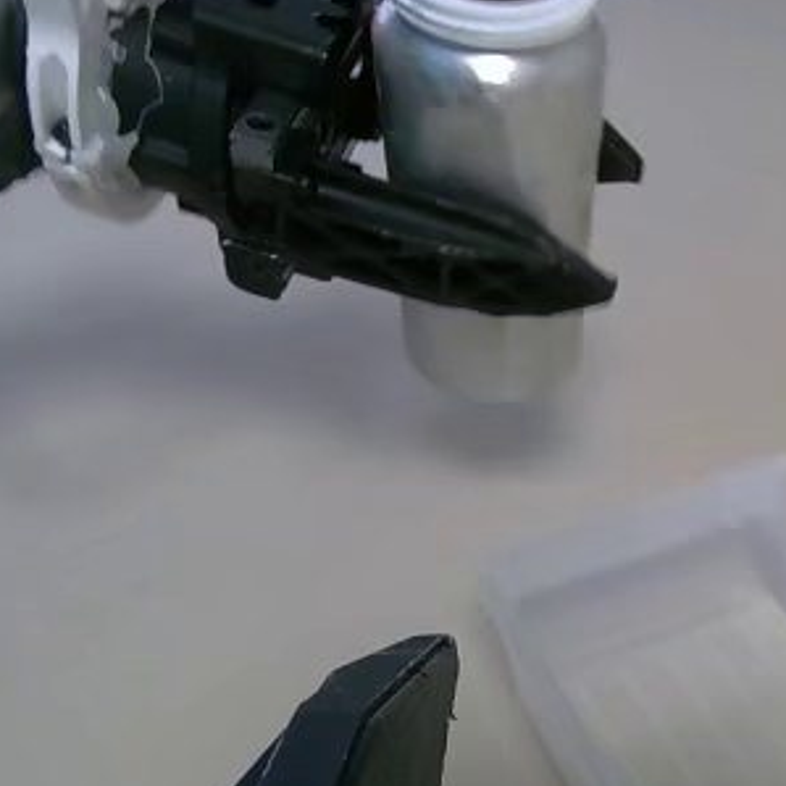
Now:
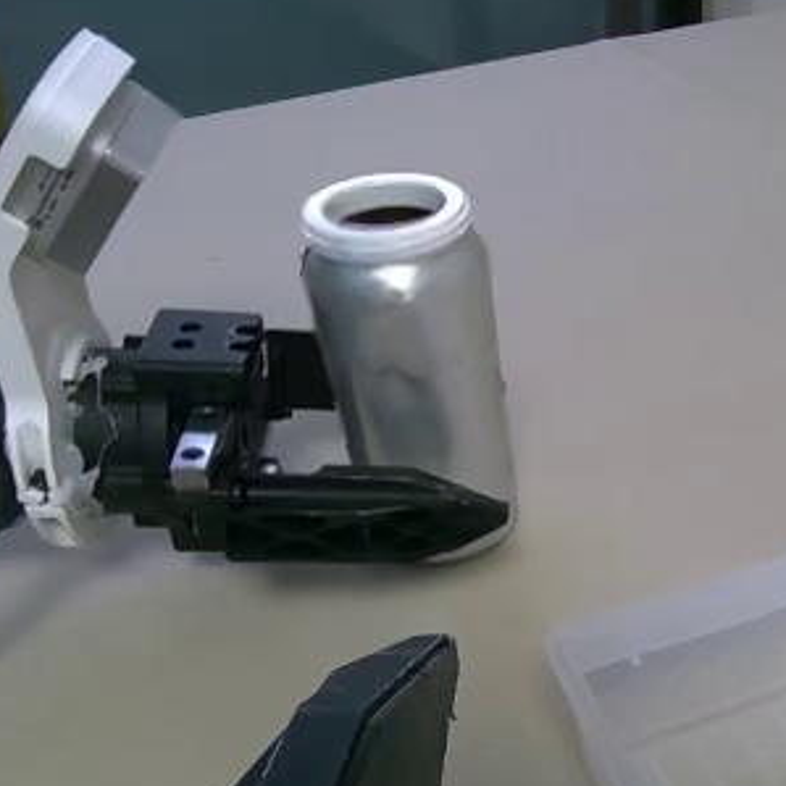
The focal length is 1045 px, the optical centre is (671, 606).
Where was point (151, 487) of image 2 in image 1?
moved
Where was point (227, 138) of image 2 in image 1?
hidden
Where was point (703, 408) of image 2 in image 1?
[628, 348]
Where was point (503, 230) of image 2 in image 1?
hidden
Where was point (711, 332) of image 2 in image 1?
[637, 274]
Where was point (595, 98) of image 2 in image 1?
hidden
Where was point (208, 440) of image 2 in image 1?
moved
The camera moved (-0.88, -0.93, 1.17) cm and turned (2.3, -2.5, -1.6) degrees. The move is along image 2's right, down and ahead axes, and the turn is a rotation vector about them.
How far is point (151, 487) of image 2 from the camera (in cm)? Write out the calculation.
Same point in image 1: it moved, so can't triangulate
Depth by eye ≈ 29.7 cm
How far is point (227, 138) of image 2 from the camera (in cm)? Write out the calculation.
Same point in image 1: hidden, so can't triangulate
Depth by eye ≈ 68.1 cm
